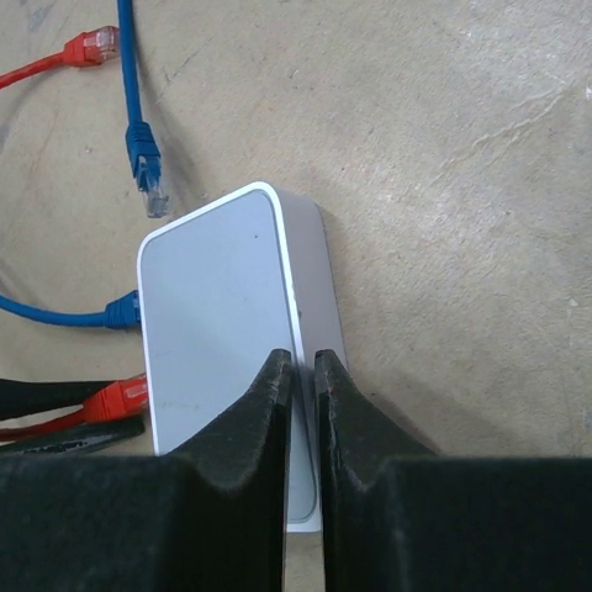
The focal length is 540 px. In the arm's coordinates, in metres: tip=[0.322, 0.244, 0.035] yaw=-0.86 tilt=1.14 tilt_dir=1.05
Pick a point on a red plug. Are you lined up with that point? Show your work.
Red plug: pixel (94, 48)
Where the gripper would land if it went straight down: (347, 400)
Error right in the picture ≈ -0.119 m
Error up in the picture ≈ 0.163 m
Picture right, in the arm's axes = (cos(yaw), sin(yaw)) = (cos(-0.86), sin(-0.86)) = (0.652, -0.758)
Picture up, in the arm's axes = (-sin(yaw), cos(yaw)) = (0.758, 0.652)
Move = error right × picture right + error up × picture up = -0.119 × (0.652, -0.758) + 0.163 × (0.758, 0.652) = (0.046, 0.196) m
Target = tip + move = (0.322, 0.244) + (0.046, 0.196) = (0.368, 0.440) m
Length of the move = √(0.046² + 0.196²) = 0.201 m
Lined up (within 0.02 m)? 0.201 ≥ 0.02, so no
